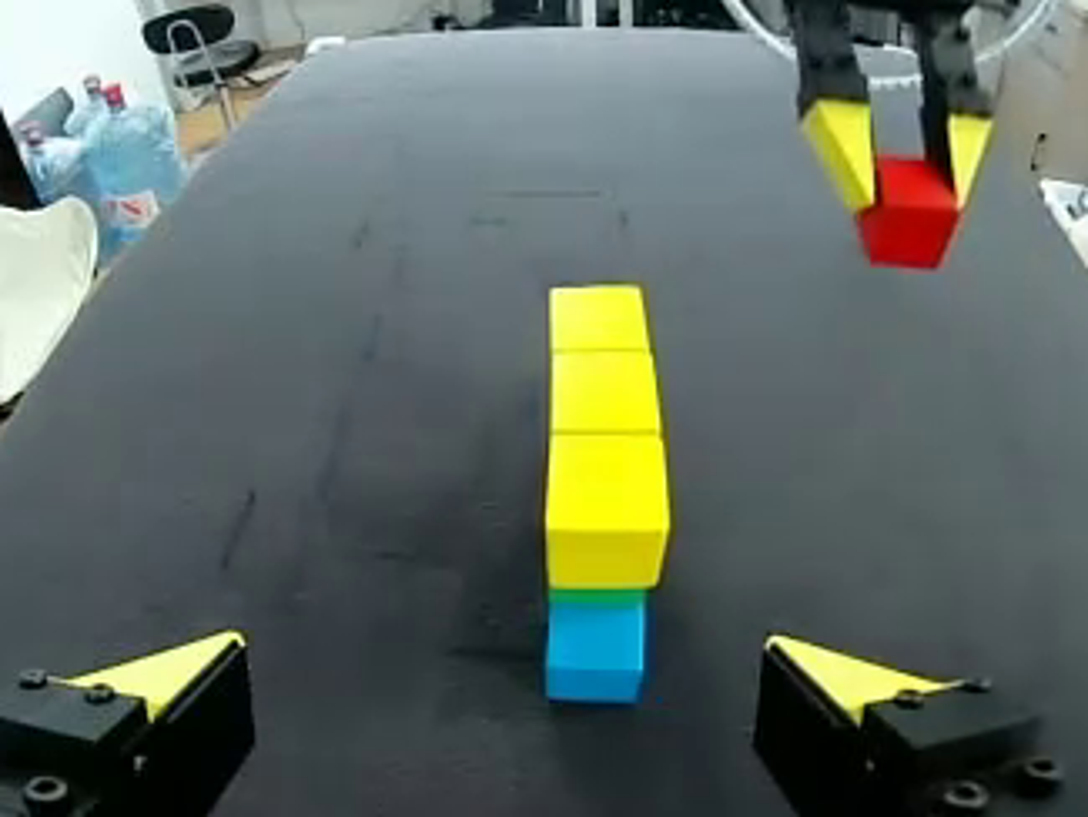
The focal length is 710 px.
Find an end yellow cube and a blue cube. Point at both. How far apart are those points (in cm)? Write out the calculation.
End yellow cube: pixel (590, 316), depth ≈ 22.7 cm
Blue cube: pixel (597, 634), depth ≈ 20.8 cm
Offset across the image ≈ 10.0 cm
Depth offset = 22.7 − 20.8 = 1.9 cm
Total distance = √(offset across the image² + depth offset²) = √(10.0² + 1.9²) = 10.2 cm
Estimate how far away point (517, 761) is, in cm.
20.9
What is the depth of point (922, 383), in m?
0.308
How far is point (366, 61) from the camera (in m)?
0.679
